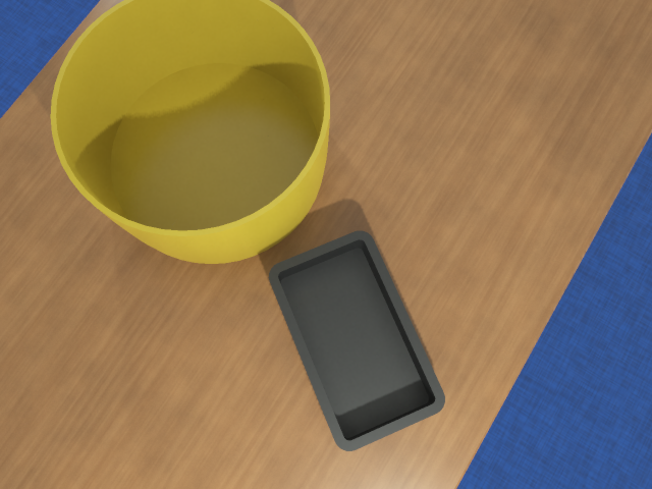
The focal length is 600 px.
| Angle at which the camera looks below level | 76° |
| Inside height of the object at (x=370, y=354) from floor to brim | 1.2 in |
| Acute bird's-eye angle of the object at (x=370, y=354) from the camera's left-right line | 67° |
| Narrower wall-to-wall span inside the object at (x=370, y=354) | 3.2 in |
